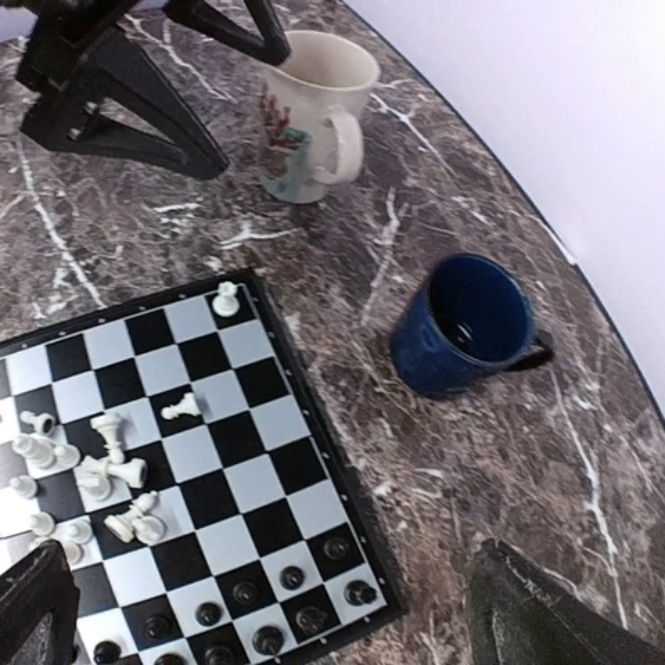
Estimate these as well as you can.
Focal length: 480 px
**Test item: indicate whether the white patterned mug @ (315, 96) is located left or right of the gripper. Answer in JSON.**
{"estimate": "right"}

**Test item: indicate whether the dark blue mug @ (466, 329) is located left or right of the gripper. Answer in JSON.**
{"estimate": "right"}

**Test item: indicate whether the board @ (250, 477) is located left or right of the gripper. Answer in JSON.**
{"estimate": "left"}

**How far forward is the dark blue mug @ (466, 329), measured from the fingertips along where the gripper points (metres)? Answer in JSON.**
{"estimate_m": 0.272}

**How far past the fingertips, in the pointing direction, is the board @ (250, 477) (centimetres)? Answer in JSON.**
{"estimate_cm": 16.9}

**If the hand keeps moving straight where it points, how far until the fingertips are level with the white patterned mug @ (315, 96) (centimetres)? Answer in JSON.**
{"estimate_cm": 29.3}

